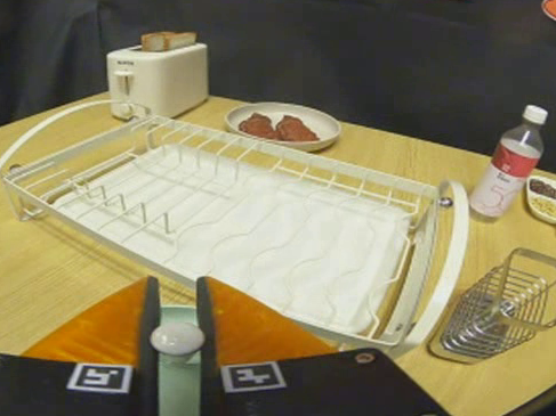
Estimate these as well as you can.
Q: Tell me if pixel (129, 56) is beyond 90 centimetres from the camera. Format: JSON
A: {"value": false}
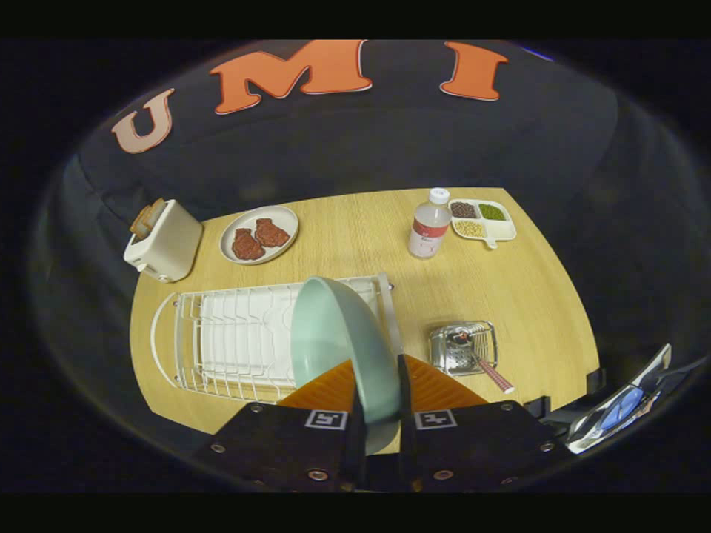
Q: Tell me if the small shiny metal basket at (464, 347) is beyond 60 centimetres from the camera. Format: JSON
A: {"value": false}
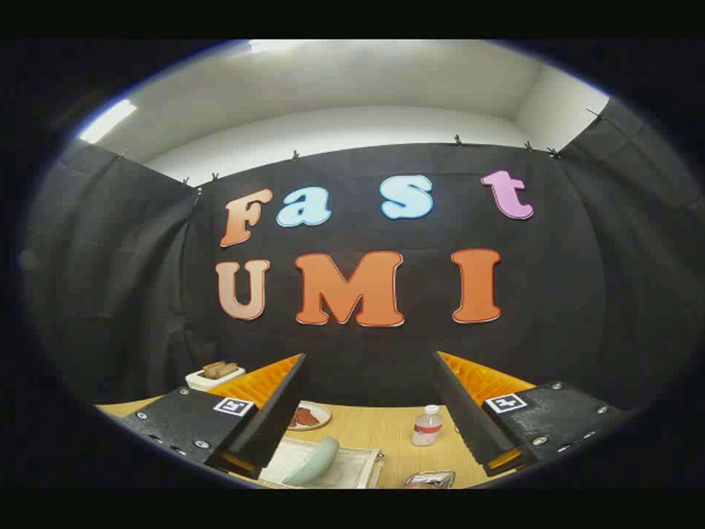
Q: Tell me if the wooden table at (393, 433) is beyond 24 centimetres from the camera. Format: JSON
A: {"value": true}
